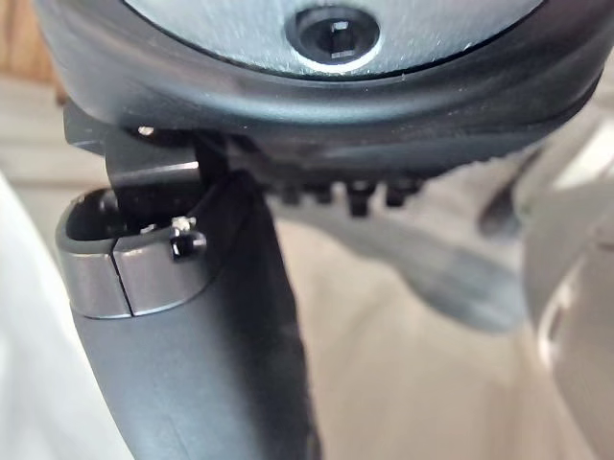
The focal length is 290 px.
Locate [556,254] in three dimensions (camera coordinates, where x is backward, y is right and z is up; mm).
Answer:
(-177, 150, -12)

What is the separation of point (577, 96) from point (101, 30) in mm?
66

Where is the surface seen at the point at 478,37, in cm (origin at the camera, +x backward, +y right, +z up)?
(-3.5, 2.0, 2.4)

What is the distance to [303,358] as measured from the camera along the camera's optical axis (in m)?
0.061

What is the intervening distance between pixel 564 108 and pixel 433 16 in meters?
0.027

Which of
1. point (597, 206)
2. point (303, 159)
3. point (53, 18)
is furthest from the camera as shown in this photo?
point (597, 206)

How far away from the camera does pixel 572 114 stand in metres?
0.048

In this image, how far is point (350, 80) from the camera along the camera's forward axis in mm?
39

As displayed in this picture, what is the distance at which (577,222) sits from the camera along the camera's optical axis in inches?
6.80

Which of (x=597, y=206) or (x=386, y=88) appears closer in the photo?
(x=386, y=88)

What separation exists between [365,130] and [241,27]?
0.072 feet

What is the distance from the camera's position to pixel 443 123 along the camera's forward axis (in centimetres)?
4.3

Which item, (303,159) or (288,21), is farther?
(303,159)

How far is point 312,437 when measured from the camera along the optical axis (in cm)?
6.4

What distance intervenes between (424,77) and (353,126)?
0.011m

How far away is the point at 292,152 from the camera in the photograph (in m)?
0.059

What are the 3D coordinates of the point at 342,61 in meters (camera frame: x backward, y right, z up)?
(-0.039, 0.004, 0.023)

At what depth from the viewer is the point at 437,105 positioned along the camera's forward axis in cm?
4.0

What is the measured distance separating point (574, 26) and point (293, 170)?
0.051m

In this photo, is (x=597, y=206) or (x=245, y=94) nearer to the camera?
(x=245, y=94)

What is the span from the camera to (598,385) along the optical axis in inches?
6.24

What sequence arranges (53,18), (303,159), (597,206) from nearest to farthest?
(53,18) < (303,159) < (597,206)
